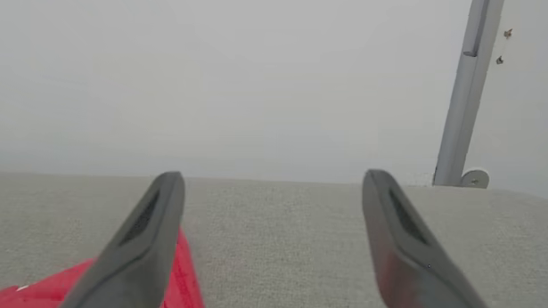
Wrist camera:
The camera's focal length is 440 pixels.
<question>If I'm looking through this camera, how far away is the spot at 29,50?</question>
<answer>55.0 cm</answer>
<question>If I'm looking through this camera, how far away is the spot at 322,256?</question>
<answer>38.3 cm</answer>
<question>If I'm looking through this camera, how far away is the spot at 2,283?</question>
<answer>33.9 cm</answer>
<question>If I'm looking through this camera, how far away is the spot at 297,63?</question>
<answer>57.7 cm</answer>
